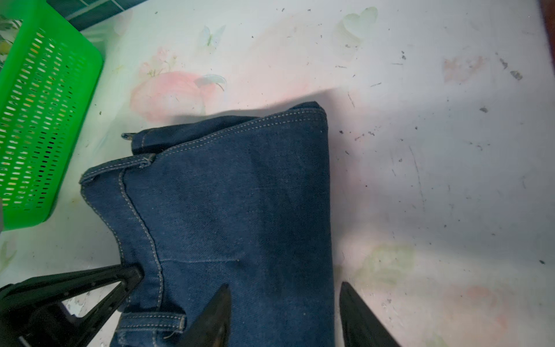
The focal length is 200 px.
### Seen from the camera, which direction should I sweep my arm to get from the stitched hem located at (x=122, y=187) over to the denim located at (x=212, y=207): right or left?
right

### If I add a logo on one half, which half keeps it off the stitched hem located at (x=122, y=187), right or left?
right

